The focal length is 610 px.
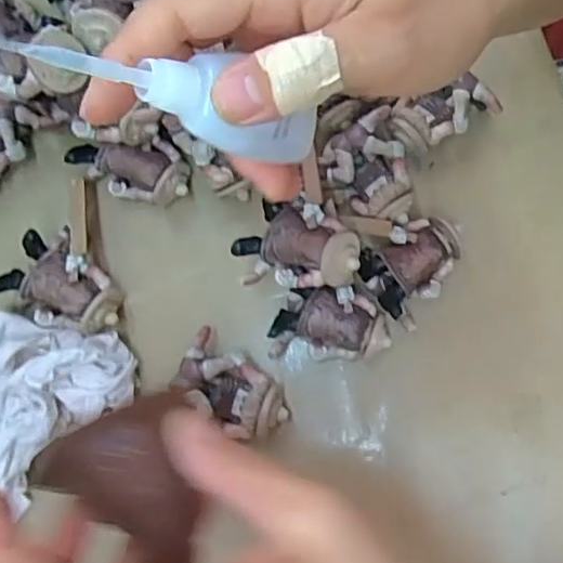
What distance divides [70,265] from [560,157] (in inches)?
10.77

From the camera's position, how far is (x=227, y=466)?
0.688 feet

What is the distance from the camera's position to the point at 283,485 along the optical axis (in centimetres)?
20.3

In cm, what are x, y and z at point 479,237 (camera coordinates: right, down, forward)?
(11.1, -2.5, 32.8)

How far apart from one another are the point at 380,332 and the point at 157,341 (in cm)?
12.4

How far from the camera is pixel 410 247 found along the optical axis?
1.017 ft

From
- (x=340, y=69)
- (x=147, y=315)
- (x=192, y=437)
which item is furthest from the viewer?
(x=147, y=315)

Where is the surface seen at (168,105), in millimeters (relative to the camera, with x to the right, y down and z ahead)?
(-34, -55, 199)

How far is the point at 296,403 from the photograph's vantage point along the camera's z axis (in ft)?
1.067

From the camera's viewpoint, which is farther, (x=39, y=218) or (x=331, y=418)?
(x=39, y=218)

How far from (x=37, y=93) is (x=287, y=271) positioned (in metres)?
0.147

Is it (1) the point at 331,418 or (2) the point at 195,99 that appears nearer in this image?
(2) the point at 195,99

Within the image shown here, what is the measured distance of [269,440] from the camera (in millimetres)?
319

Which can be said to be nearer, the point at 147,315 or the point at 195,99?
the point at 195,99

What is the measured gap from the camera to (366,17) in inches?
7.25

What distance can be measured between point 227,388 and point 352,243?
99mm

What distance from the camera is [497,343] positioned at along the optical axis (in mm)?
317

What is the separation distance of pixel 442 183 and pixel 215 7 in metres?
0.187

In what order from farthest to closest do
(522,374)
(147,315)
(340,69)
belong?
(147,315) > (522,374) > (340,69)

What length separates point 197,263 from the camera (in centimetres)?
35.1

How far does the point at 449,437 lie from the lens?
31.2cm

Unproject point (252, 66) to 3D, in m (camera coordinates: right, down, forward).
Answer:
(-0.008, -0.067, 0.192)

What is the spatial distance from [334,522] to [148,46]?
157 mm
